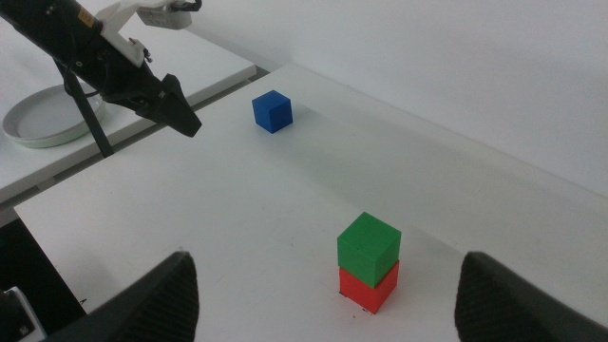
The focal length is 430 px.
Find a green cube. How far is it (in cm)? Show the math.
Location: (370, 238)
Opposite edges: (351, 273), (384, 223)
Apparent size = sqrt((384 - 351)^2 + (273 - 223)^2) = 60 px
True size ≈ 6.7 cm
Depth = focal length * true size / apparent size = 430 * 6.7 / 60 = 48.0 cm
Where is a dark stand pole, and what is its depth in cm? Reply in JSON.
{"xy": [102, 142], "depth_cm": 73.3}
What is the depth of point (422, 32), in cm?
68.7
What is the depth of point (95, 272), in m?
0.57
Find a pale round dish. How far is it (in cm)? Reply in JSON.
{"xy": [43, 123], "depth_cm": 82.1}
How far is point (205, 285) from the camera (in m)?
0.55
